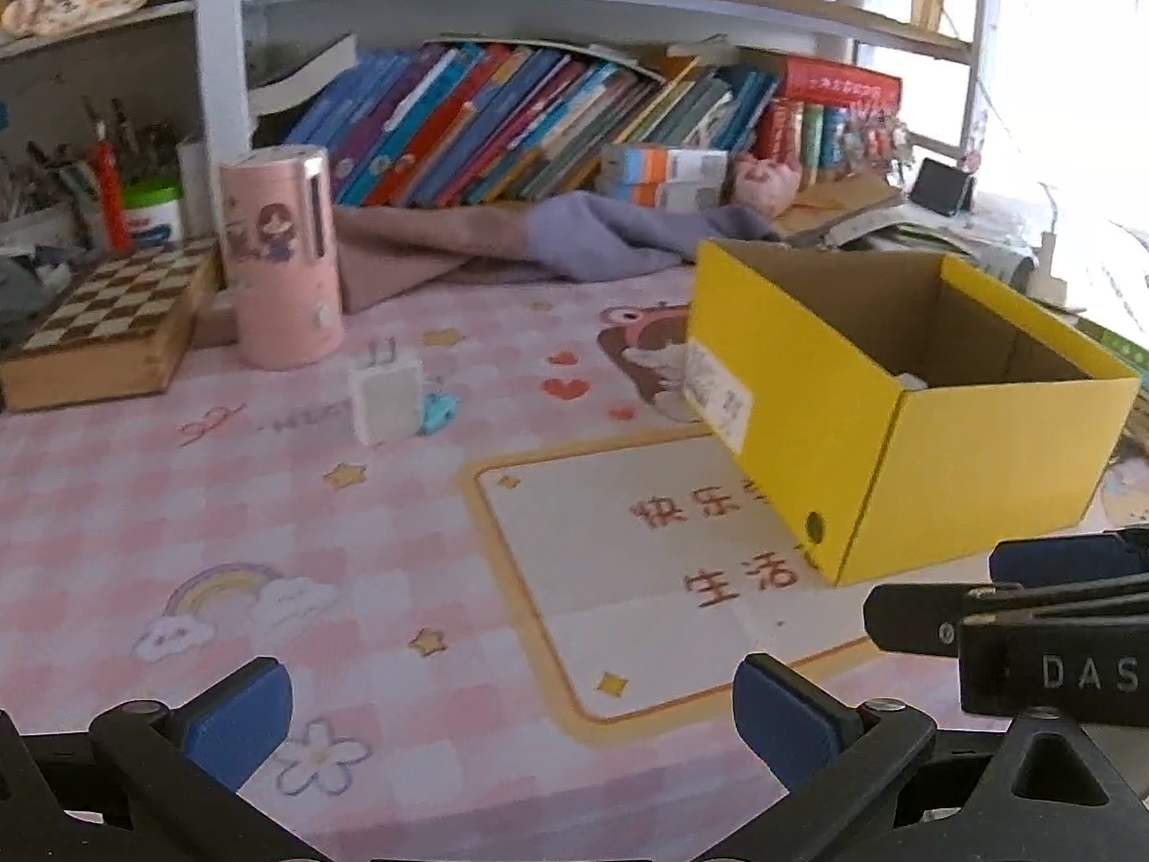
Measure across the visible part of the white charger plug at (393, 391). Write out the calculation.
Actual span ≈ 4.8 cm
Opposite edges: (350, 396), (425, 388)
Apparent span = sqrt((425 - 350)^2 + (396 - 388)^2) = 75 px
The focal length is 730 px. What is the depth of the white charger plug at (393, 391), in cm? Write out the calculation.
Distance from the camera = focal length * actual span / apparent span = 730 * 4.8 / 75 = 46.7 cm
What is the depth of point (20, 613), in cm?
32.6
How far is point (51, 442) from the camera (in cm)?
46.1
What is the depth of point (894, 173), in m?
0.829
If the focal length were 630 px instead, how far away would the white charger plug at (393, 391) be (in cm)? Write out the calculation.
Distance from the camera = focal length * actual span / apparent span = 630 * 4.8 / 75 = 40.3 cm
